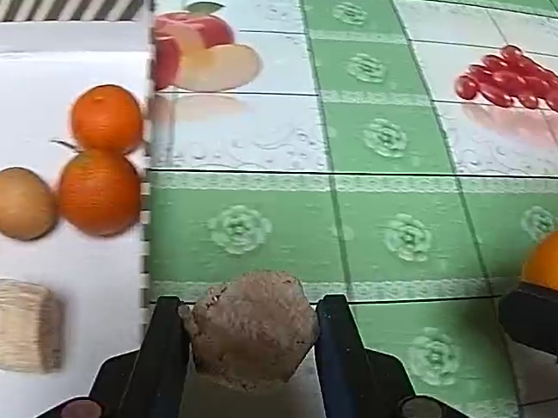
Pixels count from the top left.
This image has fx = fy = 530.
If something is placed just right of the tan round fruit at (19, 202) in the picture, is it on the side of the tan round fruit at (19, 202) that faces the beige faceted chunk? yes
Cutting away the image from the top down, is the tan round fruit at (19, 202) gone before the beige faceted chunk? yes
Sweeping the tan round fruit at (19, 202) away from the beige faceted chunk means moving it which way in the image, left or right? left
Reading the picture as a north-up map, is the tan round fruit at (19, 202) further south than the beige faceted chunk? no
With equal real widths, which would appear narrower in the image: the beige faceted chunk or the tan round fruit at (19, 202)? the tan round fruit
